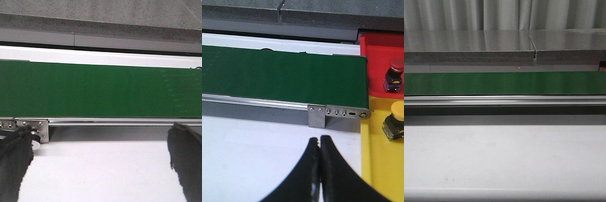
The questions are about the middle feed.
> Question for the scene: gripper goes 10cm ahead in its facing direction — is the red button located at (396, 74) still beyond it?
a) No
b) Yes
b)
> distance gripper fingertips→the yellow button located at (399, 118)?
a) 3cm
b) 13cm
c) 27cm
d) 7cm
c)
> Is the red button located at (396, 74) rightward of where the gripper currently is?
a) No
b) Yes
b)
